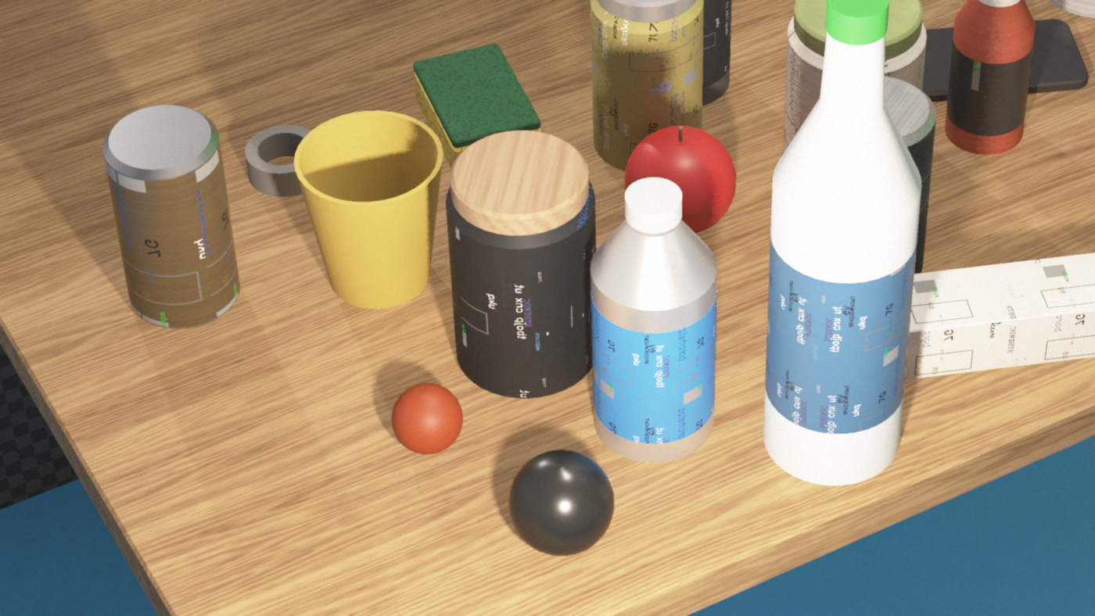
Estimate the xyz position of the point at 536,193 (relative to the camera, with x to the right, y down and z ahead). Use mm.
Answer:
(-6, -62, 1456)

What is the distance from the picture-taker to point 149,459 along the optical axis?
1511 millimetres

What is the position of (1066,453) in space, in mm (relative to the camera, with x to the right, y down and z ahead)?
(512, 144, 2662)

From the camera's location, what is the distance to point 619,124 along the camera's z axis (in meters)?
1.652

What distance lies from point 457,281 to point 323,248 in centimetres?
11.4

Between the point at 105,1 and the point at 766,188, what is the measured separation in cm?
48.4

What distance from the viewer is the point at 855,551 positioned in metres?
2.575

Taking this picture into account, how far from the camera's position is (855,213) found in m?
1.352

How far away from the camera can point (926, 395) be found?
1.531 metres

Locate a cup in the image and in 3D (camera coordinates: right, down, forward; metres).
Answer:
[376, 234], at (-0.098, -0.042, 1.545)

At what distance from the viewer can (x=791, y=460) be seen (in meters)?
1.481

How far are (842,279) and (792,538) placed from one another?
161mm

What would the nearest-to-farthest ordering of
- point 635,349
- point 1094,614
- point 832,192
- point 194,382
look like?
point 832,192, point 635,349, point 194,382, point 1094,614

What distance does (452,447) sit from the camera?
1.511m

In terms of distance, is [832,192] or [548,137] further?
[548,137]

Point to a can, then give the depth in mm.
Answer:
(172,216), 1525 mm

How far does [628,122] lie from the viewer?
5.404 ft

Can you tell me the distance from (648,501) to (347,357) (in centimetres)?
20.9

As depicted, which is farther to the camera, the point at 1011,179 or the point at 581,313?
the point at 1011,179
